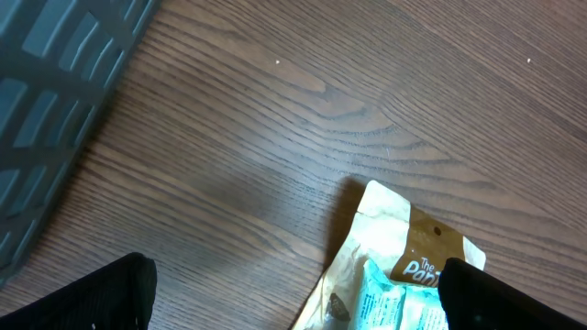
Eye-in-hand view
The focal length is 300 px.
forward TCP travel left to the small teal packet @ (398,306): 3.0 inches
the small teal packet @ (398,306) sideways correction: right: 3.0 inches
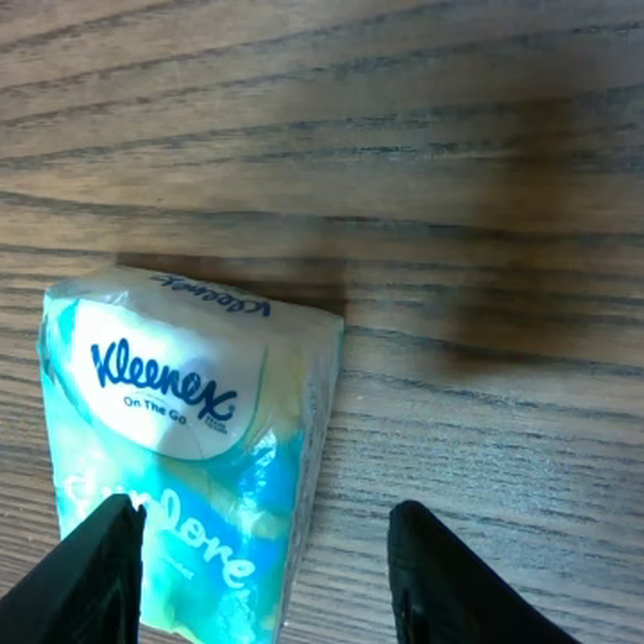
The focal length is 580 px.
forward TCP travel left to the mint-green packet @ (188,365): 0.4 inches
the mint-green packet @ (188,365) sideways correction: left: 0.6 inches
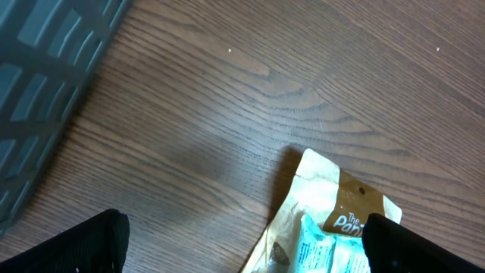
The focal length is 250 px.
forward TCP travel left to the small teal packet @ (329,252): 3.0 inches
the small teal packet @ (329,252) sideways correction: right: 3.0 inches
